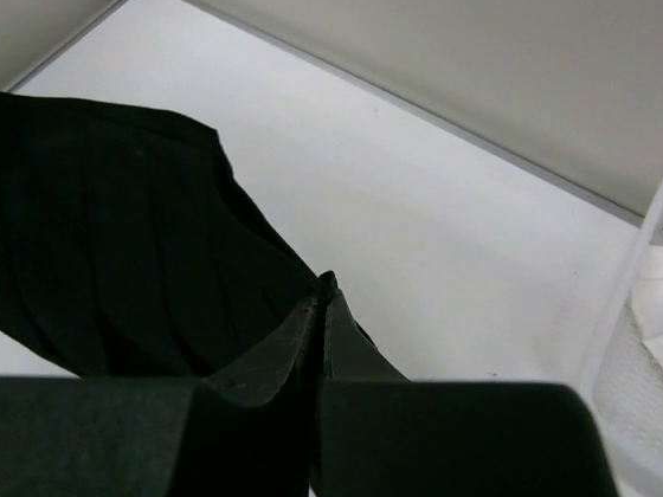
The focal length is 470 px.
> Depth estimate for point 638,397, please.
20.8 inches
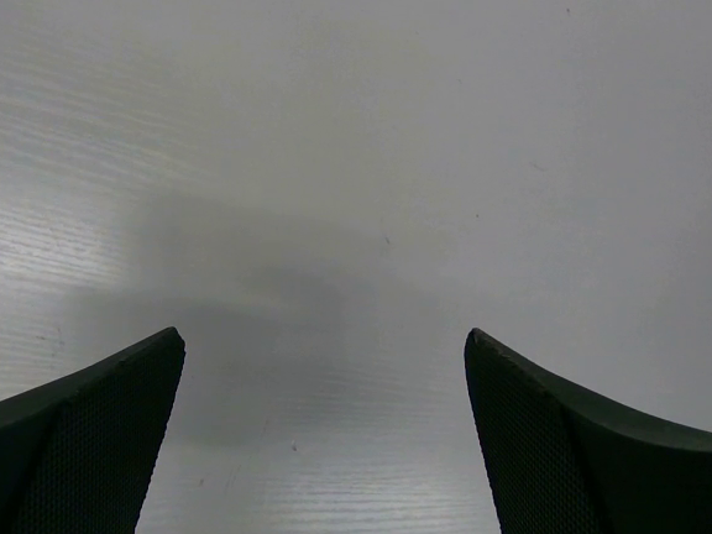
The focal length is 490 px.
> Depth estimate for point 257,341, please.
9.9 inches
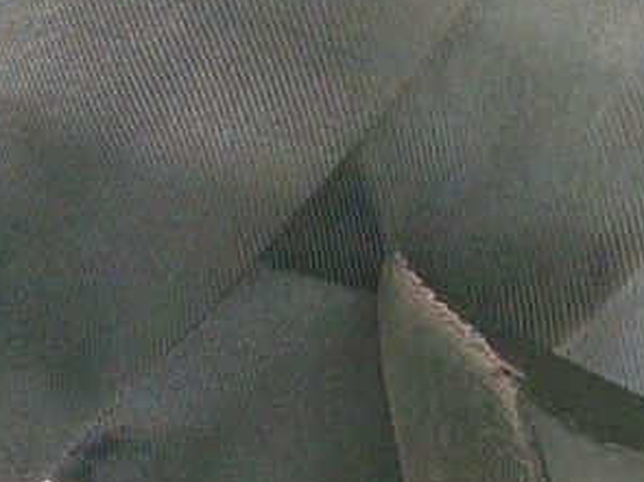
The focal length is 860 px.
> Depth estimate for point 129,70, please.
5.3 inches
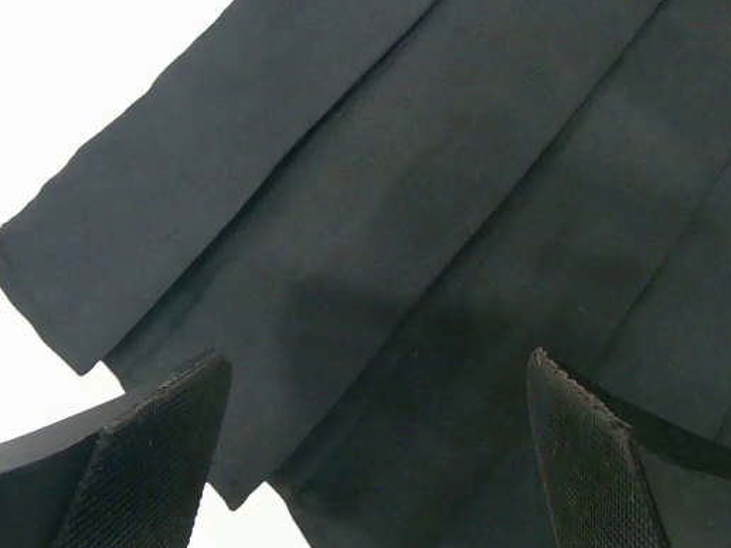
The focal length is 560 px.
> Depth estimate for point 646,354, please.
7.4 inches
